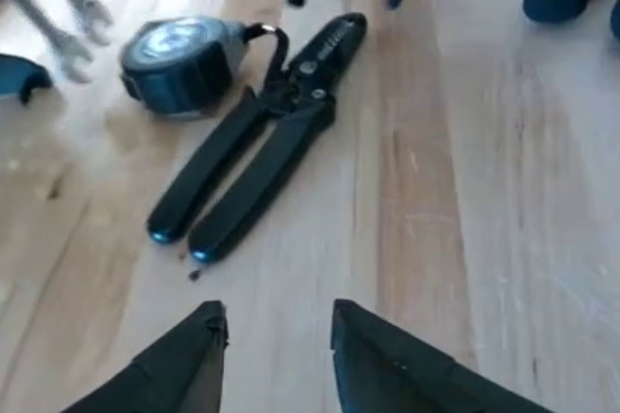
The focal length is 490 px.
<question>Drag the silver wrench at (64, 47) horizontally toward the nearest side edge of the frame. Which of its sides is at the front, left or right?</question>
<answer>left</answer>
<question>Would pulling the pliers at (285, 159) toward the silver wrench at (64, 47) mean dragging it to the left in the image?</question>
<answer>yes</answer>
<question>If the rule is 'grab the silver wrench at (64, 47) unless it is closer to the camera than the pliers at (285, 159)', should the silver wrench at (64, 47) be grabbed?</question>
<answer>yes</answer>
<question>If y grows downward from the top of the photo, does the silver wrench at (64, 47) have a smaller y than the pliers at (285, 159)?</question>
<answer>yes</answer>
